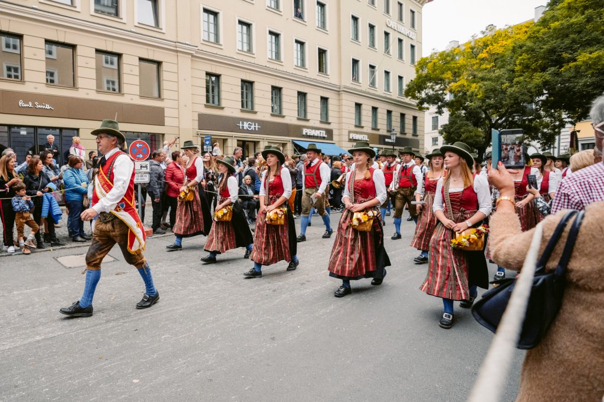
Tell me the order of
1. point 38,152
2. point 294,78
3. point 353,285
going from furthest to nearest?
point 294,78
point 38,152
point 353,285

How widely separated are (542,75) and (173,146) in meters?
16.5

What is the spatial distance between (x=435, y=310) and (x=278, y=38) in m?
22.7

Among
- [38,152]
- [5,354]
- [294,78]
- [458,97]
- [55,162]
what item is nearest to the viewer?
[5,354]

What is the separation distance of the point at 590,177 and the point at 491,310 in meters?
0.64

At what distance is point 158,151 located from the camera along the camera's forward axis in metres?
11.1

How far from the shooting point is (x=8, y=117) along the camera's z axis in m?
14.6

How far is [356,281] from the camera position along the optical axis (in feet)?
20.2

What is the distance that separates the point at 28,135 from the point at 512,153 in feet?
57.0

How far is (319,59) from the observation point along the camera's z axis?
2788 cm

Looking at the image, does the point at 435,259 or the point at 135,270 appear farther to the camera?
the point at 135,270

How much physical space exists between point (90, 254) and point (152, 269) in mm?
2204

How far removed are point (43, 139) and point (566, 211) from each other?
17823mm

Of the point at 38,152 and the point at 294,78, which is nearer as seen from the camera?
the point at 38,152

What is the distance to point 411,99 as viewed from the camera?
36.1 meters

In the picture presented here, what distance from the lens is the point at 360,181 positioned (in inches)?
218

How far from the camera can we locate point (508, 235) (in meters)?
1.70

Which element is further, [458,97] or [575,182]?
[458,97]

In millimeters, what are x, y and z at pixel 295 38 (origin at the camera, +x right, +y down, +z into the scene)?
(-412, -9916, 25312)

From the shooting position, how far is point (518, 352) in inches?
150

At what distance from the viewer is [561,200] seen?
166 centimetres

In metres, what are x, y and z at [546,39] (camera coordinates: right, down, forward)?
(10.41, -6.90, 17.73)

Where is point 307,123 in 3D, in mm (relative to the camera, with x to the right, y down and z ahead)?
(318, -4917, 26391)
